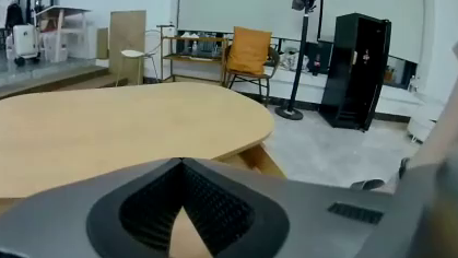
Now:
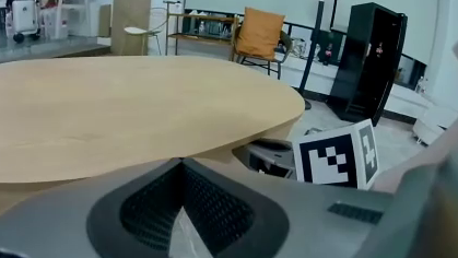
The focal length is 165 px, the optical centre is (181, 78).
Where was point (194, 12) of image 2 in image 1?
[186, 34]
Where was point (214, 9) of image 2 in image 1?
[206, 29]
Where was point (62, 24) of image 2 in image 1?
[62, 47]
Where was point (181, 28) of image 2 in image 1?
[175, 49]
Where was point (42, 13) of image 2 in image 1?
[41, 37]
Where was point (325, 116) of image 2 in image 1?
[317, 124]
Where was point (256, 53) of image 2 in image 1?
[246, 70]
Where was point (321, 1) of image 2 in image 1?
[306, 16]
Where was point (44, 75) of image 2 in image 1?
[57, 108]
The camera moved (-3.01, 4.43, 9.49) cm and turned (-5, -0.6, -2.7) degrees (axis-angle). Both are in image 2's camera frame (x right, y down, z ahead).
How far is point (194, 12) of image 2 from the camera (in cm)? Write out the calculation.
Match in image 1: (186, 34)
Lens distortion: small
Corrected for the turn = (186, 34) rotated by (5, 0.6, 2.7) degrees = (190, 18)
Parallax in y = 18 - 12 = 6 px, too small to triangulate
Estimated depth ≈ 158.8 cm
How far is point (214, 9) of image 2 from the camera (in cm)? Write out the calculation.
Match in image 1: (206, 29)
Lens distortion: small
Corrected for the turn = (206, 29) rotated by (5, 0.6, 2.7) degrees = (211, 14)
Parallax in y = 14 - 9 = 5 px, too small to triangulate
Estimated depth ≈ 187.3 cm
